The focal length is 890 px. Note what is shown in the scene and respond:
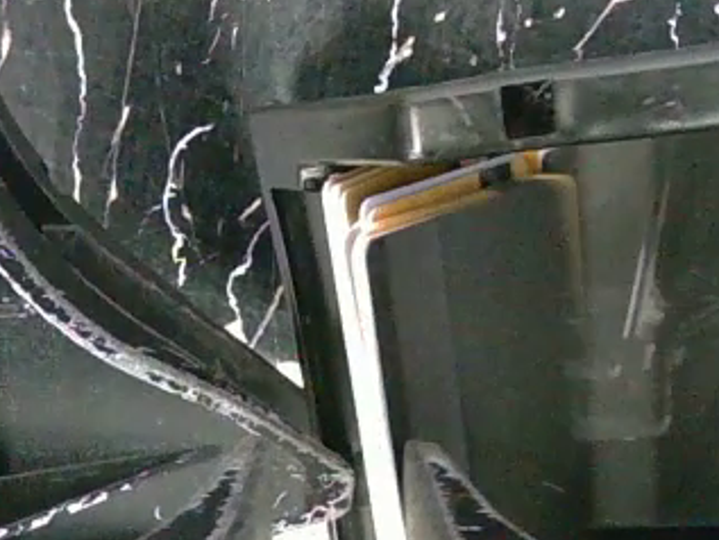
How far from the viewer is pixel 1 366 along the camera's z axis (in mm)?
138

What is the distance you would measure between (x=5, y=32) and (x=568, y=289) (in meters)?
0.143

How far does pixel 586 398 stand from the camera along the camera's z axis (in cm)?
19.7

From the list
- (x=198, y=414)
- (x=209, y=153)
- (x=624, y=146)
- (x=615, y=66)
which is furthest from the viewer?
(x=209, y=153)

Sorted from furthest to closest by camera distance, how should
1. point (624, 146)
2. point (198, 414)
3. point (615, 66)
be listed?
point (624, 146) → point (198, 414) → point (615, 66)

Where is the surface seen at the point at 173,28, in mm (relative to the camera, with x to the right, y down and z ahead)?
(-42, -54, 204)

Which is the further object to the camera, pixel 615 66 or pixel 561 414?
pixel 561 414

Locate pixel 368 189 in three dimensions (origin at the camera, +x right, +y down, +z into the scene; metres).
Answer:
(0.001, -0.013, 0.148)

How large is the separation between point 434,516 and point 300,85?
12.0 centimetres

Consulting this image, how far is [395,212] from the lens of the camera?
0.481ft

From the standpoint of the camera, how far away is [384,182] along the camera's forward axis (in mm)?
150

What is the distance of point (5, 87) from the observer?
0.216m

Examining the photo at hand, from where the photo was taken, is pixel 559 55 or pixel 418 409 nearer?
pixel 418 409

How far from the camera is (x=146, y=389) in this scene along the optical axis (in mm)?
148

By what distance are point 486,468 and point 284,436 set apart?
39mm

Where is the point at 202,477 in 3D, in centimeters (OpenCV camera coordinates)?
(-2.8, 3.8, 15.9)

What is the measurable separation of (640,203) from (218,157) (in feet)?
0.310

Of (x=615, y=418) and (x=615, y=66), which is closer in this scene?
(x=615, y=66)

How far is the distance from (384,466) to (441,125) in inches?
2.55

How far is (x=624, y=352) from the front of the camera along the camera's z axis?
194 mm

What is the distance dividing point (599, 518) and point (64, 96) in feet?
0.527

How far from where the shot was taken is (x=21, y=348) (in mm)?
138

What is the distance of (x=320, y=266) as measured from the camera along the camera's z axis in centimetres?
15.9
